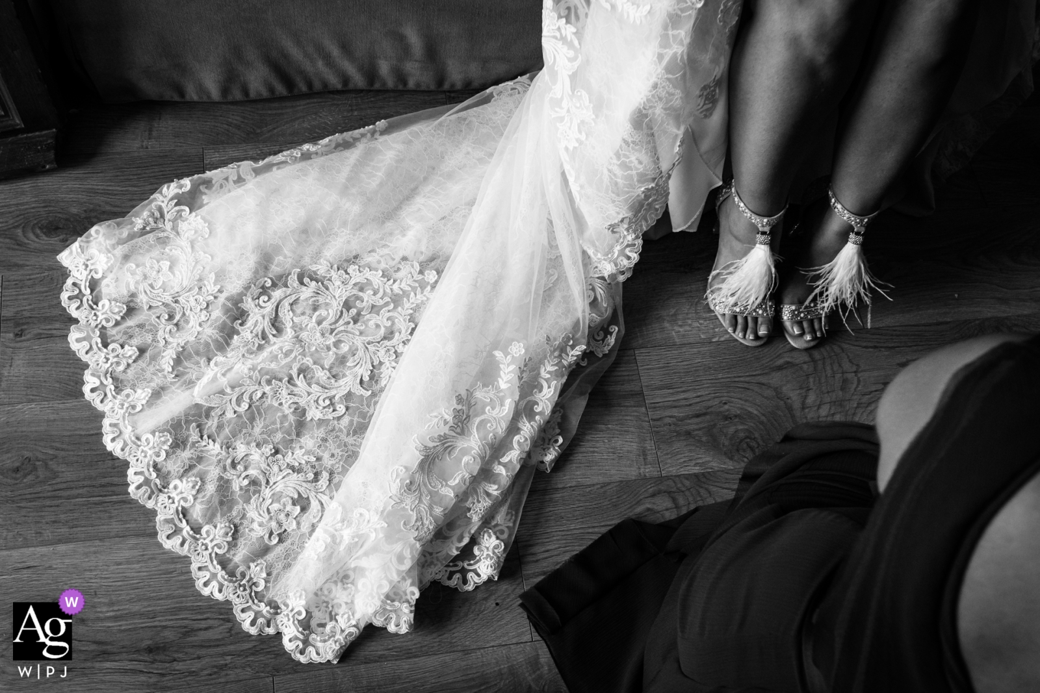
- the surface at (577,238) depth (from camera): 128 cm
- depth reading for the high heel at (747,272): 133 cm
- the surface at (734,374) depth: 138 cm
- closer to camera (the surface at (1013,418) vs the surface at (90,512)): the surface at (1013,418)
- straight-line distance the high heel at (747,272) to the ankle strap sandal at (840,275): 11 cm
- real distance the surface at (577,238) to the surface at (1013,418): 64 cm
